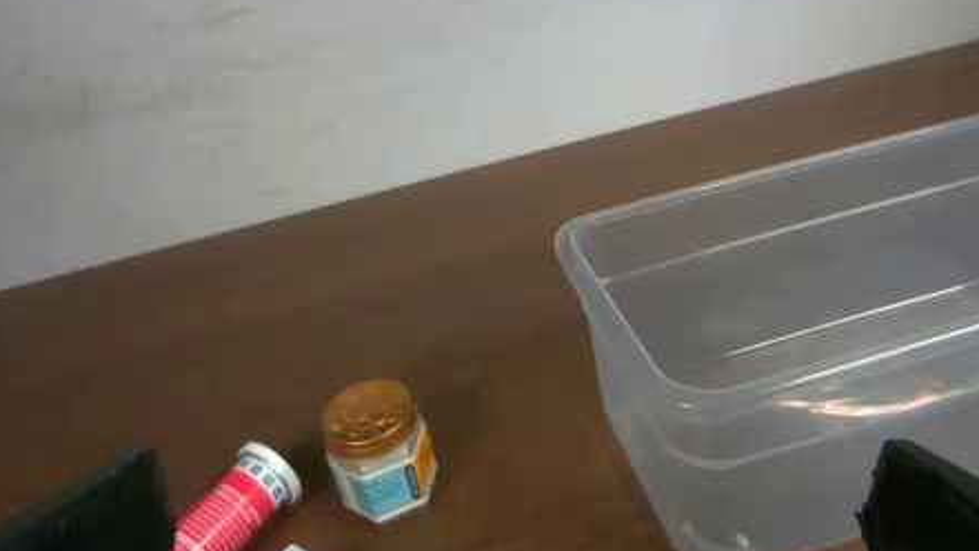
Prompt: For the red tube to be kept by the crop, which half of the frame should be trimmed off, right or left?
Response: right

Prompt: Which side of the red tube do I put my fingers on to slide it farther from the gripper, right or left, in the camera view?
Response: right

